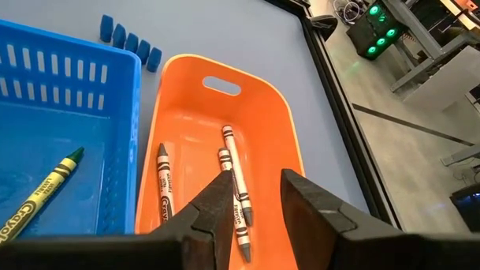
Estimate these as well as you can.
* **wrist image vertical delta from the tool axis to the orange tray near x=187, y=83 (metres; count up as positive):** +0.03
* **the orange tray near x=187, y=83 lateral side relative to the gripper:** left
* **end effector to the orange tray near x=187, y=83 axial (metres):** 0.11
